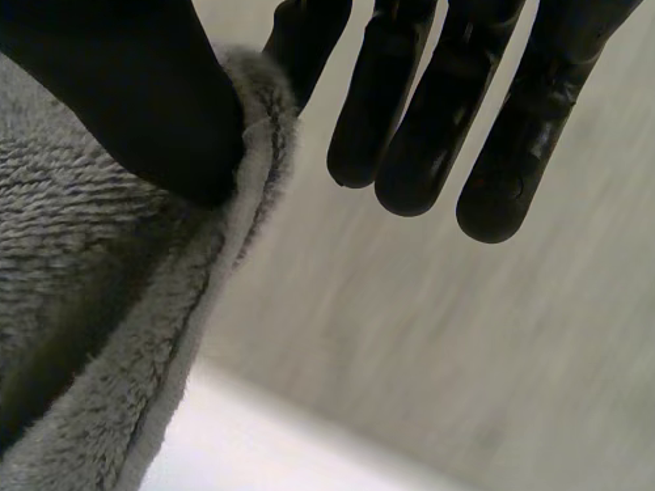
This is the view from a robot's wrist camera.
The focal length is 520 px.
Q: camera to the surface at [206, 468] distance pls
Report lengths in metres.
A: Somewhere near 0.393 metres.
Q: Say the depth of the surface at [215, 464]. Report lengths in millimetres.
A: I'd say 402 millimetres.
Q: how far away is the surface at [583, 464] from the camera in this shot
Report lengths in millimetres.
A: 493 millimetres.
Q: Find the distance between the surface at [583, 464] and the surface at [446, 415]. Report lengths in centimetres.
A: Roughly 13.4 centimetres in a straight line.
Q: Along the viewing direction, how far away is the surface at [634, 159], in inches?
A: The depth is 18.8 inches.
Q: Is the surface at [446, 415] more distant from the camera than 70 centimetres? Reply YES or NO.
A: NO.
